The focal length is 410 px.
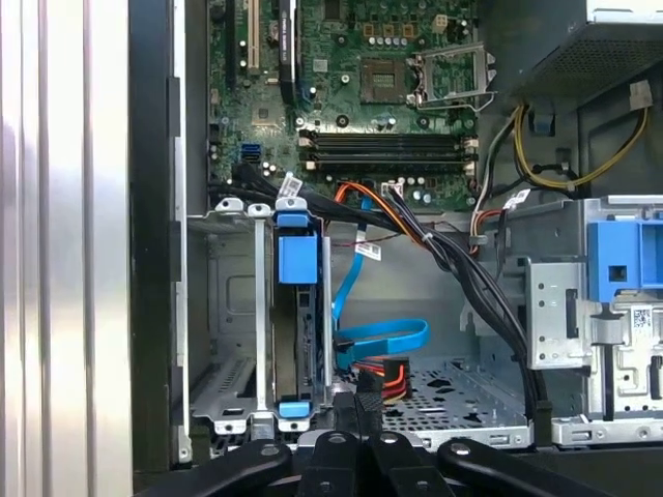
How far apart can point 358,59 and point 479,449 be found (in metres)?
0.351

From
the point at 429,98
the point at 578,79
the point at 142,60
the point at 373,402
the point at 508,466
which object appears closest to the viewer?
the point at 508,466

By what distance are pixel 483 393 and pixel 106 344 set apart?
32.7 cm

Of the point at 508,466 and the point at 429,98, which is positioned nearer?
the point at 508,466

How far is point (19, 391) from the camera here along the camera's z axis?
1.202ft

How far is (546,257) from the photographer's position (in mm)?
272

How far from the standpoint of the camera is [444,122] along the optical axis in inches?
14.93

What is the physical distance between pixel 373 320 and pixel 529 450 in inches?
7.31

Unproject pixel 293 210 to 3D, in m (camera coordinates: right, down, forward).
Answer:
(-0.020, -0.025, 0.230)

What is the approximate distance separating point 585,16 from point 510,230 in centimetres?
14.6

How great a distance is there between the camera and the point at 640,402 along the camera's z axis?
0.240 metres

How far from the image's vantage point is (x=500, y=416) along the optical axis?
10.38 inches

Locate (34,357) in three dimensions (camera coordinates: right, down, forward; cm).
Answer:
(-26.8, 9.4, 36.8)

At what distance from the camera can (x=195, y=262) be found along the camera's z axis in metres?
0.332

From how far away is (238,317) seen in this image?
1.244 ft

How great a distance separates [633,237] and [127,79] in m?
0.286

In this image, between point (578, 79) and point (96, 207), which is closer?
point (578, 79)

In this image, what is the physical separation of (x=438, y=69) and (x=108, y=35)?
31.0cm

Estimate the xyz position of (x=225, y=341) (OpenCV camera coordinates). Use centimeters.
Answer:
(-9.6, 7.9, 37.7)

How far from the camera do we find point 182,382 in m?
0.217

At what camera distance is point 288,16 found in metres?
0.300

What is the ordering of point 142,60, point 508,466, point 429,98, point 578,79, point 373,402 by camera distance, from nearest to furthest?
point 508,466, point 373,402, point 142,60, point 578,79, point 429,98
